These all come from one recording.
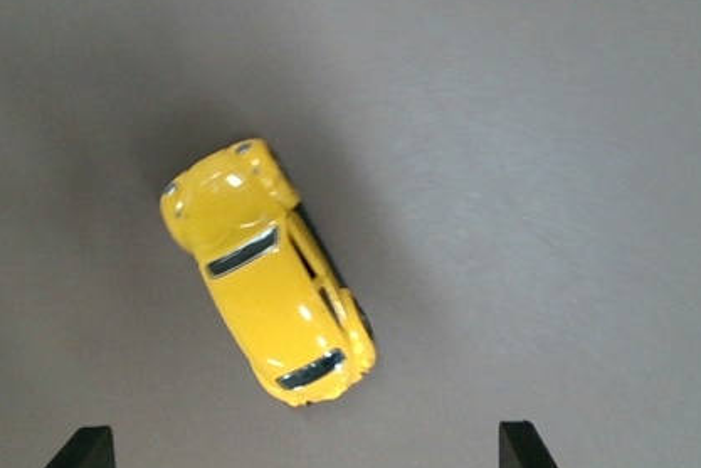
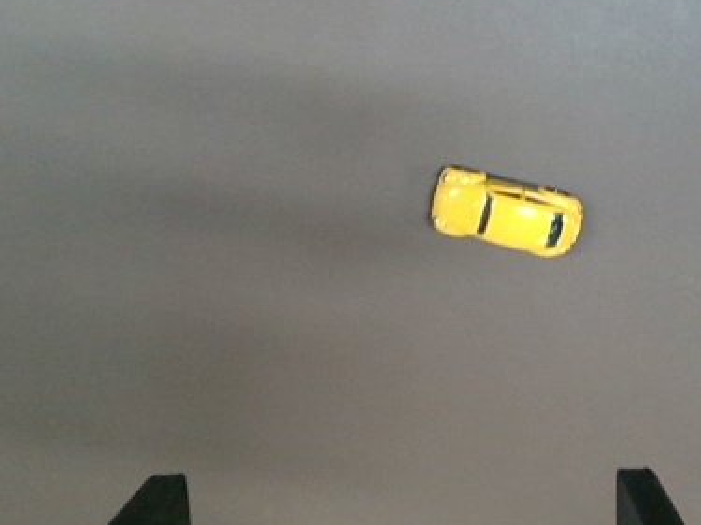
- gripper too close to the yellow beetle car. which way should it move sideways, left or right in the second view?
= left
